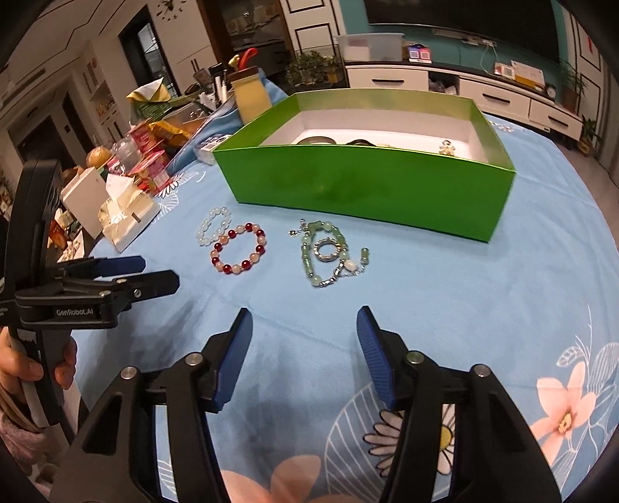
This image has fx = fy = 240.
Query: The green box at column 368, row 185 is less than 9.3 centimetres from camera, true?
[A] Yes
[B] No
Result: [B]
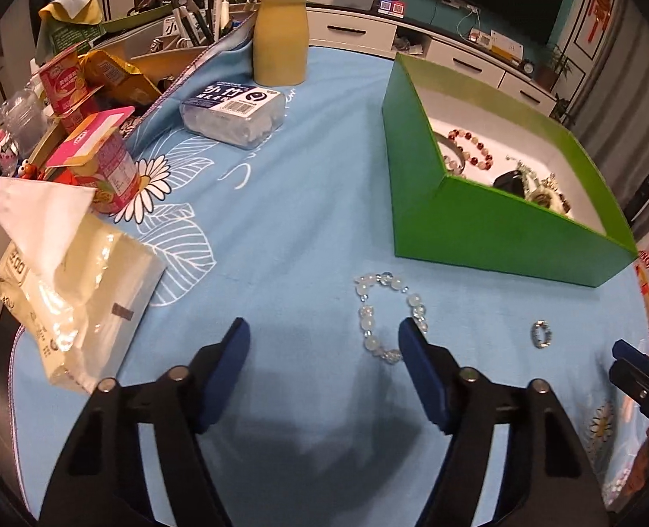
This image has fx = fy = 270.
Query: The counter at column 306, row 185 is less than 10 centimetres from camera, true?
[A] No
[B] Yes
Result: [A]
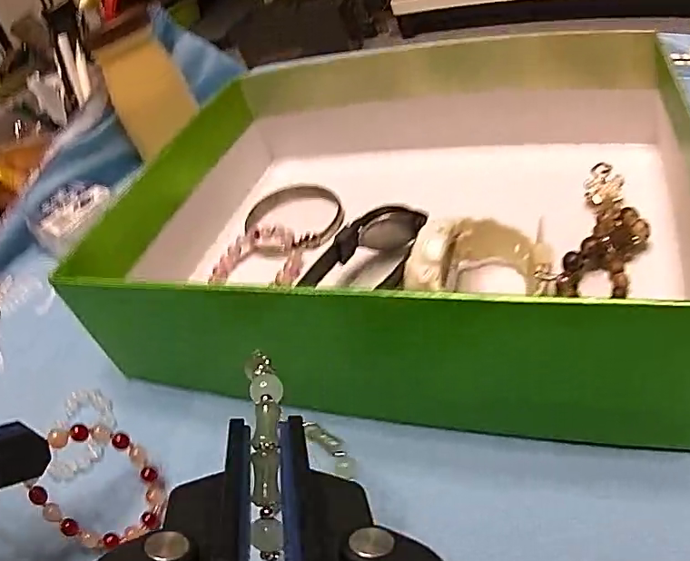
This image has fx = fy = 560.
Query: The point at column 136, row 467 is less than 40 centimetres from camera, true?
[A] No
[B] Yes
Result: [B]
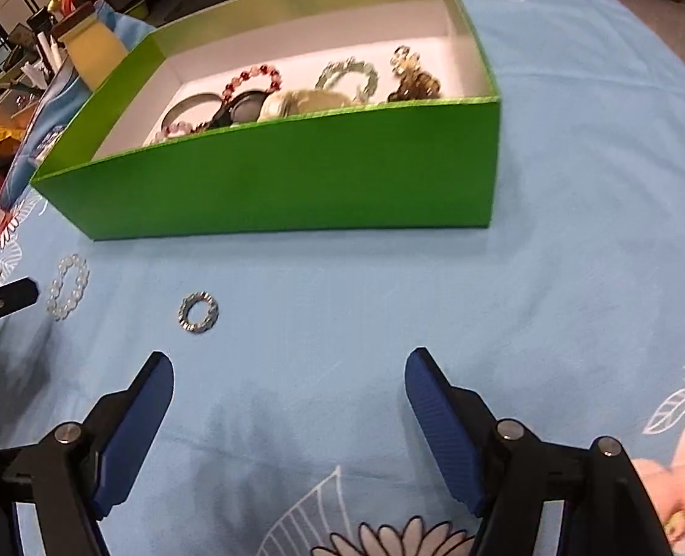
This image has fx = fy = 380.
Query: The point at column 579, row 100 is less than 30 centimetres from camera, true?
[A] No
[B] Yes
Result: [B]
